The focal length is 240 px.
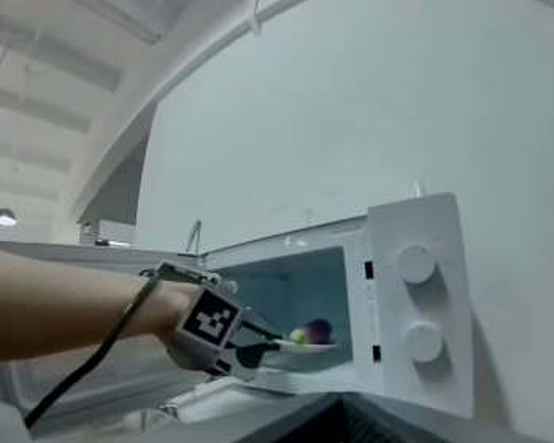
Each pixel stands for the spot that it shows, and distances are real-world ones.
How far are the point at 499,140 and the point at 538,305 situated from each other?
0.433 m

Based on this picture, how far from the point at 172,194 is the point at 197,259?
1006 millimetres

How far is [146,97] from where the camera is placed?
2.012m

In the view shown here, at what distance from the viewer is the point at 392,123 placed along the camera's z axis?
653 millimetres

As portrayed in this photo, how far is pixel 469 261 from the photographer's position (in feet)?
1.434

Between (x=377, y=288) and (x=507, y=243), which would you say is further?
(x=507, y=243)

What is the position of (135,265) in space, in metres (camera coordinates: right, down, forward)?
(-0.221, 0.060, 0.364)

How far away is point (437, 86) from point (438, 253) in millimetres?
682

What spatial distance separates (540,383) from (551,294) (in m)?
0.219

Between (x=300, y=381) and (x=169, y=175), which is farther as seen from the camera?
(x=169, y=175)

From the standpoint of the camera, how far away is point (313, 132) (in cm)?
82.7

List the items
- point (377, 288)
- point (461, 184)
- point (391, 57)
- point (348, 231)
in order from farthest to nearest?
1. point (391, 57)
2. point (461, 184)
3. point (348, 231)
4. point (377, 288)

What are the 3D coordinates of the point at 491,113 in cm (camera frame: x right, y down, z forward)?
(54.7, -33.1, 47.8)

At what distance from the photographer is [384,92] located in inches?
27.45

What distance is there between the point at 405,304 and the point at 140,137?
8.992 ft

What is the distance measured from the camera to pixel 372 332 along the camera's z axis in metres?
0.240

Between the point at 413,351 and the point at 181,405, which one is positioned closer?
the point at 413,351

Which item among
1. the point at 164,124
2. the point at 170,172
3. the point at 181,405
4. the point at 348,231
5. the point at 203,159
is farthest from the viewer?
the point at 164,124

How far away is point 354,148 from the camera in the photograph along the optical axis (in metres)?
0.710

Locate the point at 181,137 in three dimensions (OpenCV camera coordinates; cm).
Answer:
(-56.5, -49.6, 144.3)

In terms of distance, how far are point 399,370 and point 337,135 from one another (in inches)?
28.37

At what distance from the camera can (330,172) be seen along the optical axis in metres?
0.739

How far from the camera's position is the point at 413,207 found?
0.703ft
